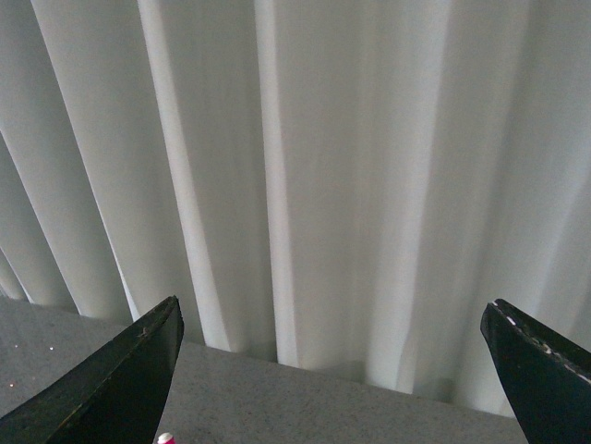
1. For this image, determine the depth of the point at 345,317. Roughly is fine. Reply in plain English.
Roughly 0.59m.
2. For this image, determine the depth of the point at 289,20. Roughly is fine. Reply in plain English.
Roughly 0.37m.
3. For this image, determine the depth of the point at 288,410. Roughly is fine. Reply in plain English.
Roughly 0.55m.
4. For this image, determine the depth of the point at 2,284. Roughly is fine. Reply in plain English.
Roughly 0.77m.
